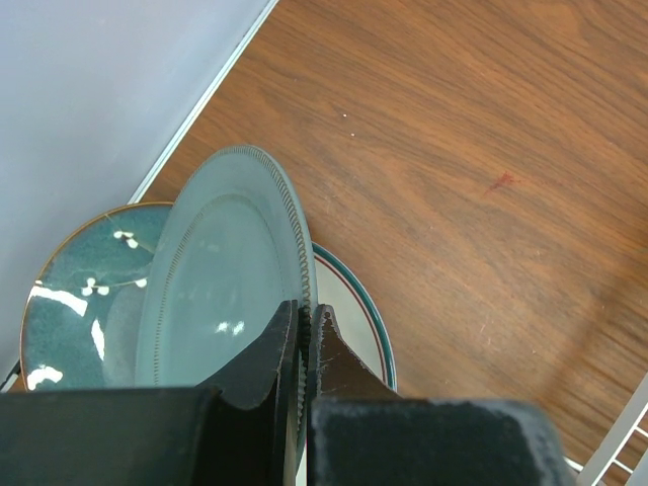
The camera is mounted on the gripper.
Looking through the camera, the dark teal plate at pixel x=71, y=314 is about 30 cm away.
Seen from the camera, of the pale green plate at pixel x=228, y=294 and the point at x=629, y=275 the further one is the point at x=629, y=275.
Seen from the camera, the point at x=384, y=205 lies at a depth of 31 cm.
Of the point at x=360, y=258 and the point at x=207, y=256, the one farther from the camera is the point at x=360, y=258.
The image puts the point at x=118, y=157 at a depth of 32 cm.
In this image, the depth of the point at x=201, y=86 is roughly 33 cm.
